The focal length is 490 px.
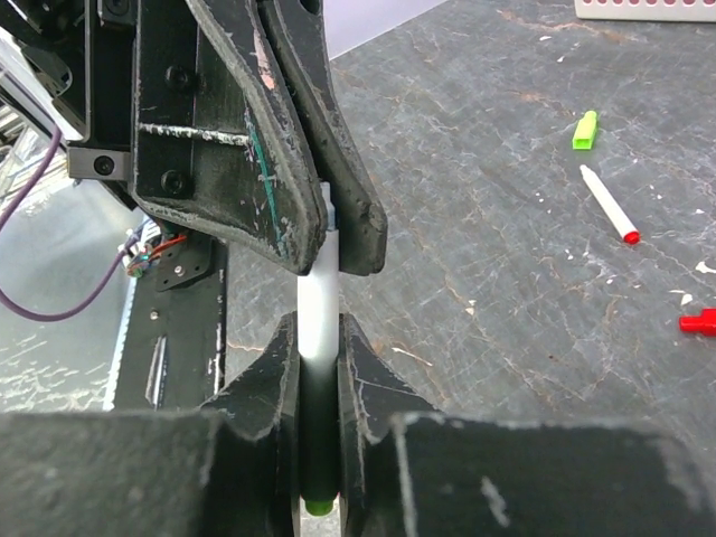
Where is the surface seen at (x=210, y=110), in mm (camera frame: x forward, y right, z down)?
(129, -40, -43)

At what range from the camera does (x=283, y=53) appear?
0.114 meters

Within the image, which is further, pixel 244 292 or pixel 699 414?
pixel 244 292

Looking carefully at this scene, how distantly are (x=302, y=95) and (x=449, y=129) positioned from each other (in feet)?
1.315

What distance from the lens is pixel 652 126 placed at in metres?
0.391

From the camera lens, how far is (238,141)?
11.4 centimetres

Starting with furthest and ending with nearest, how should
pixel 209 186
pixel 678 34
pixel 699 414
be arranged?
1. pixel 678 34
2. pixel 699 414
3. pixel 209 186

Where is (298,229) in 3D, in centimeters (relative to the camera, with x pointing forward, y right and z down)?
(9.6, -1.2, -0.8)

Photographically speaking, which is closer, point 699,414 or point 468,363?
point 699,414

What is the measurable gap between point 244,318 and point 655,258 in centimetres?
32.1

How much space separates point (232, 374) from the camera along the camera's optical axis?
0.403 m

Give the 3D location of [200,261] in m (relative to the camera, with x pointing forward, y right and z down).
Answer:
(0.498, -0.165, -0.008)

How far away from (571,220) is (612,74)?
0.564 ft

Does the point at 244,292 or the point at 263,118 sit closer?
the point at 263,118

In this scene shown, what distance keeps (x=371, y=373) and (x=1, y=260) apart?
2.722 ft

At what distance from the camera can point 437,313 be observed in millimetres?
363

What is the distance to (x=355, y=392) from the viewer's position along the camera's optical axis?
8.6cm

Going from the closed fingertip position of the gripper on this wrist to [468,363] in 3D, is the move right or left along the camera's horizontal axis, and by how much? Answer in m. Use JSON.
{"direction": "right", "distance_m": 0.085}

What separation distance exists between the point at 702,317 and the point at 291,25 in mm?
280

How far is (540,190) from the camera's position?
1.294 ft

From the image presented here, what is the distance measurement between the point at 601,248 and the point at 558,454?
0.348 meters

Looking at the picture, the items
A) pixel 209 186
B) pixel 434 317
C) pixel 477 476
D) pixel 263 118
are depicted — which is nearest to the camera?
pixel 477 476

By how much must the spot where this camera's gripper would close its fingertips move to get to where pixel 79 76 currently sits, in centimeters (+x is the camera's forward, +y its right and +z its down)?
(9.0, -13.2, -11.6)

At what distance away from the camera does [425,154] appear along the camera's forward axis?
1.559 feet

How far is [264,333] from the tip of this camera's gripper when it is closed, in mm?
279

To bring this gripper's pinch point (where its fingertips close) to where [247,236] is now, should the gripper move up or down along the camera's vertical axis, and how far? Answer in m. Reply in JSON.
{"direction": "up", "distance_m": 0.025}

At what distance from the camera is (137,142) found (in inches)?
5.23
